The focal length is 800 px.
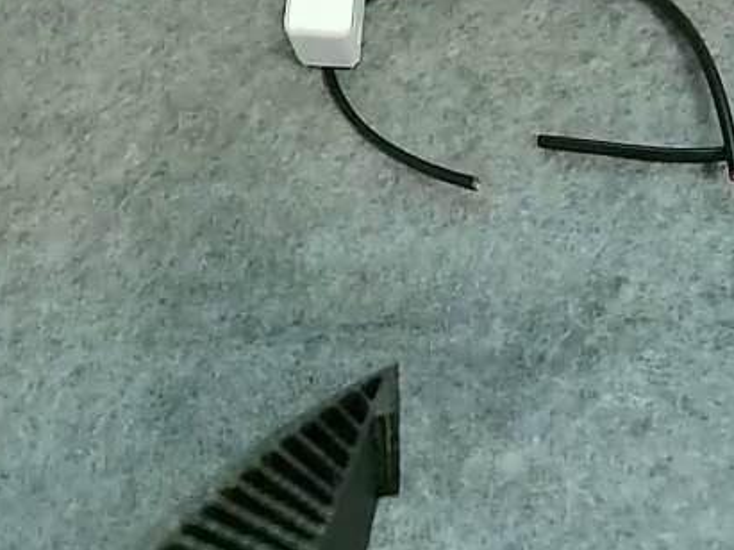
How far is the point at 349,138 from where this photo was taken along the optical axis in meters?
0.26

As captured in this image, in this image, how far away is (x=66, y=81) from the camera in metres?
0.33

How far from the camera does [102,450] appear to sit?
260 mm

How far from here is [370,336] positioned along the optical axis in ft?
0.78

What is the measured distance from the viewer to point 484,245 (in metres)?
0.23

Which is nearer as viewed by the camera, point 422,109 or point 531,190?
point 531,190

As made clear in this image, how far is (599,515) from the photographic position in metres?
0.20

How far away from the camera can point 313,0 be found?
0.807 ft

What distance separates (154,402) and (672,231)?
16.3cm

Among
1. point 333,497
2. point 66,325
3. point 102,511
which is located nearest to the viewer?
point 333,497

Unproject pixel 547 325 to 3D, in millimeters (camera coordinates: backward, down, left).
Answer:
(-216, 14, -49)

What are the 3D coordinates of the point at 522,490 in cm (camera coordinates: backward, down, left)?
(-20.4, 5.5, -4.0)

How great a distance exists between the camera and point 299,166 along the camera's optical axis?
10.54 inches

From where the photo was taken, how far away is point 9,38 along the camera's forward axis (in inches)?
13.71

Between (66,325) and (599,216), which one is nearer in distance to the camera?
(599,216)

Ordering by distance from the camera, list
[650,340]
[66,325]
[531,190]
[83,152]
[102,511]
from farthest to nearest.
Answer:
[83,152] > [66,325] > [102,511] > [531,190] > [650,340]

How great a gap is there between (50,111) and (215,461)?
0.530 feet

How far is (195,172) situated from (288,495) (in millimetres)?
199

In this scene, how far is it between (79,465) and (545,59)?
0.19m

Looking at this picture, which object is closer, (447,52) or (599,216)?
(599,216)

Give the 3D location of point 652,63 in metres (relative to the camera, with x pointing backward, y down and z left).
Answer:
(-0.230, -0.062, -0.083)

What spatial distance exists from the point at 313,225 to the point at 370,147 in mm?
31

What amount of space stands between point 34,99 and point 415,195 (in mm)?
172
